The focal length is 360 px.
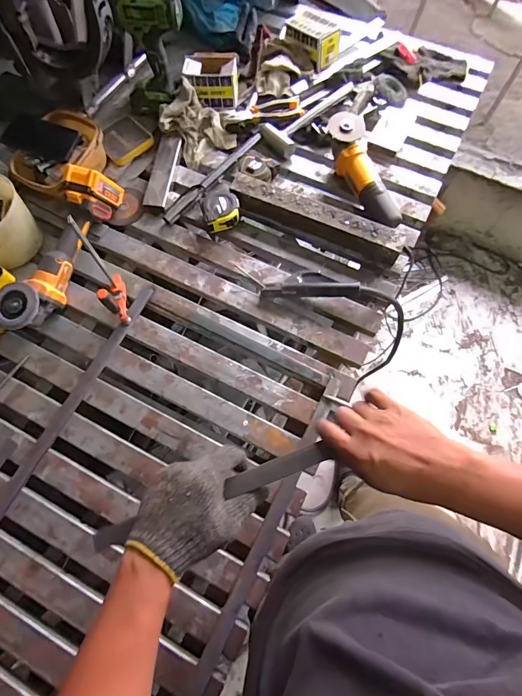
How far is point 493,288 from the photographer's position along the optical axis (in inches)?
66.23

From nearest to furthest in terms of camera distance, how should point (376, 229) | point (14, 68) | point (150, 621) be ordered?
1. point (150, 621)
2. point (376, 229)
3. point (14, 68)

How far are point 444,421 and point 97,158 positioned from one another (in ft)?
4.95

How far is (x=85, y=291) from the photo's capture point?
75.0 cm

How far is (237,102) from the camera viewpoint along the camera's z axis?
91.4 cm

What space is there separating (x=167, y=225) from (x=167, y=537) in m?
0.65

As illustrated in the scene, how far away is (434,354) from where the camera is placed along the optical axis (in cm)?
156.7

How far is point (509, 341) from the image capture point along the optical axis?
5.205 feet

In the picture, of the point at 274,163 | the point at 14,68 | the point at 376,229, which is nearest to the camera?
the point at 376,229

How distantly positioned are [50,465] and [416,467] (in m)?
0.61

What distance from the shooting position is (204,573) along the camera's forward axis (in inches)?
23.48

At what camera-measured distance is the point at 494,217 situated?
1587 mm

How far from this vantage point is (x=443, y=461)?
0.35 m

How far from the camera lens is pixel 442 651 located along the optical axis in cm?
27.9

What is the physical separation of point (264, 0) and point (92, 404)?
3.914 ft

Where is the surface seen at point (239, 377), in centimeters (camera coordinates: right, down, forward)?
(-4.2, 5.7, 69.8)

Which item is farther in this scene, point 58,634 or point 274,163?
point 274,163

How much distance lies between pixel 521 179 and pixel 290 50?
3.536ft

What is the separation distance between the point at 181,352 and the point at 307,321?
10.34 inches

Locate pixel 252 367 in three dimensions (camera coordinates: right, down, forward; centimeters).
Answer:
(-1.7, 4.0, 72.8)

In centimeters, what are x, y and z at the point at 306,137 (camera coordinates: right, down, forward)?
(11.0, -51.4, 87.2)

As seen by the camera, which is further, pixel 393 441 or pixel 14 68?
pixel 14 68

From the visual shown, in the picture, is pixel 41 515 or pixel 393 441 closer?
pixel 393 441
